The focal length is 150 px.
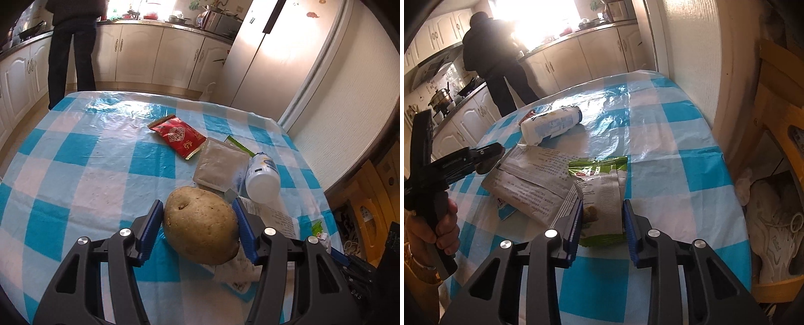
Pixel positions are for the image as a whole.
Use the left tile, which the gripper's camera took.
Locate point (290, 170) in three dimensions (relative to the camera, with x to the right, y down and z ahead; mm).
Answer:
(192, 14, 274)

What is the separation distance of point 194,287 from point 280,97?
69.6cm

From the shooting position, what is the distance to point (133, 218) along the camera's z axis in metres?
0.130

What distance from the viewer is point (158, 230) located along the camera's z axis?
9.8 centimetres

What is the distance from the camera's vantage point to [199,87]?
156.2 cm

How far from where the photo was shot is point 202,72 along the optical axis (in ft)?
4.667

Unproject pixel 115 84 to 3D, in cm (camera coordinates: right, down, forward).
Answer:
(-88.3, -84.4, 130.1)

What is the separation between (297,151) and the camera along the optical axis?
0.343 m

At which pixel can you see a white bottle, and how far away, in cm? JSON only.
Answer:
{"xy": [262, 174], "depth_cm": 14.8}

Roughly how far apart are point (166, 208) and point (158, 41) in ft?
5.150

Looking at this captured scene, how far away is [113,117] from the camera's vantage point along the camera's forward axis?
214mm

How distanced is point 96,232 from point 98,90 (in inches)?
69.69

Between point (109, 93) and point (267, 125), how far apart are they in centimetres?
38.2

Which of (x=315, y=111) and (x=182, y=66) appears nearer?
(x=315, y=111)

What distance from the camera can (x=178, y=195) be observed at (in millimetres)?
117

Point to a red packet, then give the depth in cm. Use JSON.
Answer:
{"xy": [180, 137], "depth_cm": 21.0}

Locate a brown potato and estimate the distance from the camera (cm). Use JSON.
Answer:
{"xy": [200, 225], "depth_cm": 8.8}

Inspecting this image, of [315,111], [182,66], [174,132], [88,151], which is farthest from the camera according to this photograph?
[182,66]

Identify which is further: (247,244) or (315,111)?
(315,111)

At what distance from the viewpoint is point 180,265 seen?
11.3 centimetres

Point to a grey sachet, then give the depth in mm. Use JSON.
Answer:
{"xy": [220, 164], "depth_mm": 188}
